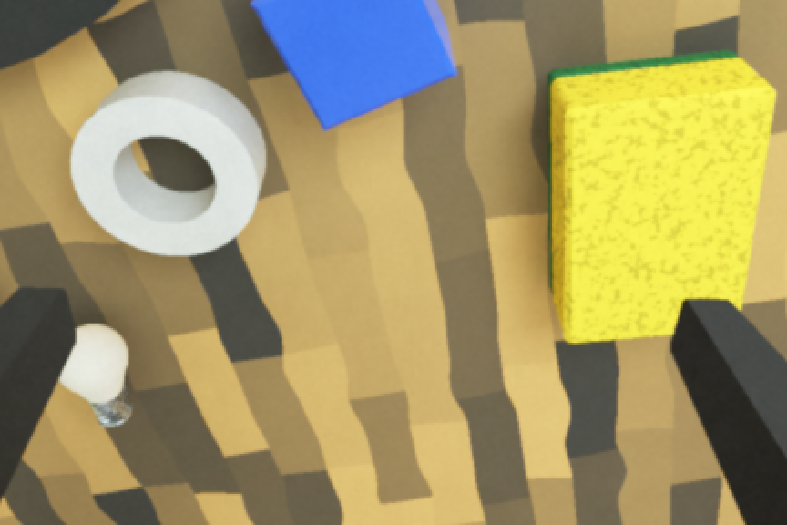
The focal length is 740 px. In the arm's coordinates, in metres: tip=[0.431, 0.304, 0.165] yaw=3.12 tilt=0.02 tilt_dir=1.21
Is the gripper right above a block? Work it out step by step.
Block: at (356, 20)
Spot straight below the gripper: (383, 26)
Error right in the image ~ -0.007 m
Error up in the image ~ 0.001 m
Image right, in the arm's axes = (cos(yaw), sin(yaw)) = (cos(3.12), sin(3.12)) = (-1.000, 0.022)
Image up, in the arm's axes = (-sin(yaw), cos(yaw)) = (-0.022, -1.000)
Move = error right * image right + error up * image up = -0.007 * (-1.000, 0.022) + 0.001 * (-0.022, -1.000) = (0.007, -0.001) m
Goal = tip + move = (0.431, 0.304) + (0.007, -0.001) = (0.438, 0.303) m
Distance to move = sqrt(0.007**2 + (-0.001)**2) = 0.007 m
Lined up (within 0.02 m)? 0.007 < 0.02, so yes
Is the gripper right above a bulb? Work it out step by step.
Bulb: at (99, 372)
Spot straight below the gripper: (383, 26)
Error right in the image ~ -0.100 m
Error up in the image ~ -0.138 m
Image right, in the arm's axes = (cos(yaw), sin(yaw)) = (cos(3.12), sin(3.12)) = (-1.000, 0.022)
Image up, in the arm's axes = (-sin(yaw), cos(yaw)) = (-0.022, -1.000)
Move = error right * image right + error up * image up = -0.100 * (-1.000, 0.022) + (-0.138) * (-0.022, -1.000) = (0.103, 0.136) m
Goal = tip + move = (0.431, 0.304) + (0.103, 0.136) = (0.534, 0.440) m
Distance to move = sqrt(0.103**2 + 0.136**2) = 0.171 m
Lined up (within 0.02 m)? 0.171 >= 0.02, so no
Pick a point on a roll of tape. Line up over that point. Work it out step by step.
Roll of tape: at (152, 203)
Spot straight below the gripper: (383, 26)
Error right in the image ~ -0.075 m
Error up in the image ~ -0.073 m
Image right, in the arm's axes = (cos(yaw), sin(yaw)) = (cos(3.12), sin(3.12)) = (-1.000, 0.022)
Image up, in the arm's axes = (-sin(yaw), cos(yaw)) = (-0.022, -1.000)
Move = error right * image right + error up * image up = -0.075 * (-1.000, 0.022) + (-0.073) * (-0.022, -1.000) = (0.077, 0.071) m
Goal = tip + move = (0.431, 0.304) + (0.077, 0.071) = (0.508, 0.375) m
Distance to move = sqrt(0.077**2 + 0.071**2) = 0.105 m
Lined up before the move (within 0.02 m)? 0.105 >= 0.02, so no
